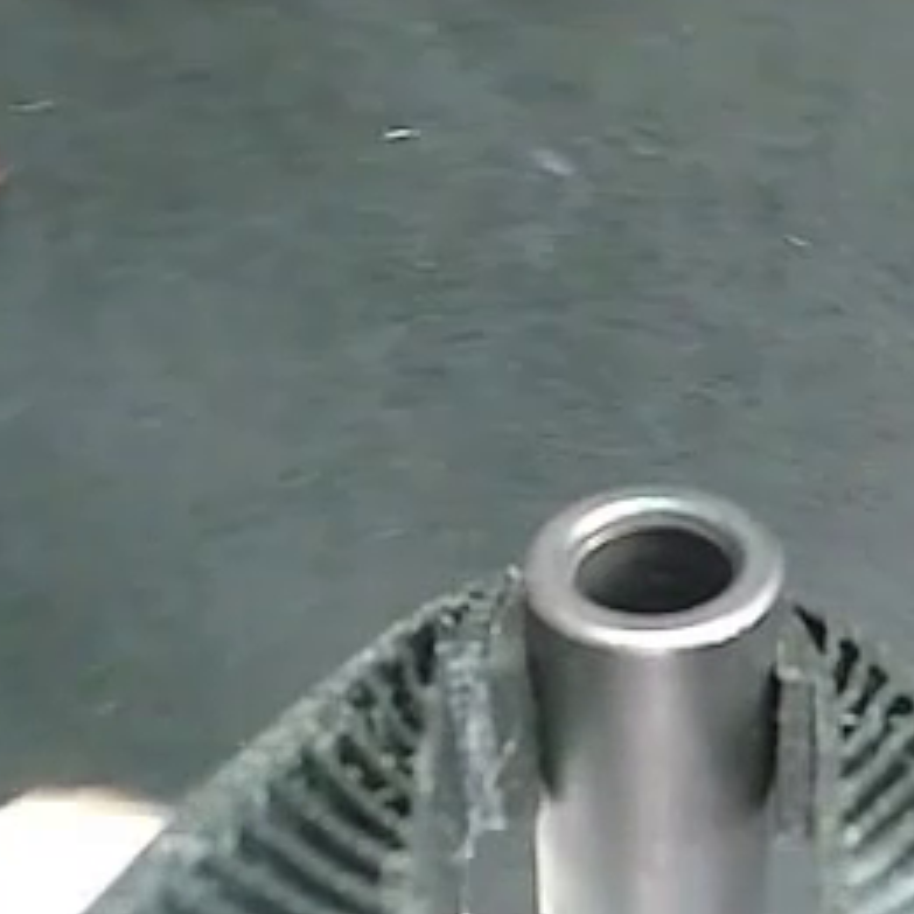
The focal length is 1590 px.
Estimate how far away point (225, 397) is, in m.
0.215
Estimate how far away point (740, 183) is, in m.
0.227
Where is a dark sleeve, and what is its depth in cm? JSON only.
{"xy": [653, 765], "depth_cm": 12.1}
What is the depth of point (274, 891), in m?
0.095
